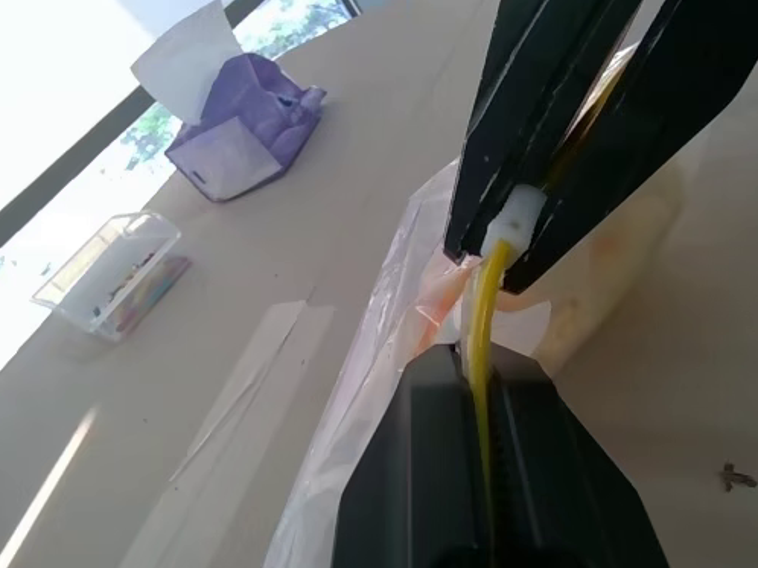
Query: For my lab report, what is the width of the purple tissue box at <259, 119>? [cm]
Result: 7.8 cm
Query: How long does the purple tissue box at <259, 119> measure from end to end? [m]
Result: 0.123 m
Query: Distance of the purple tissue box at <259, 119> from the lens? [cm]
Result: 46.0 cm
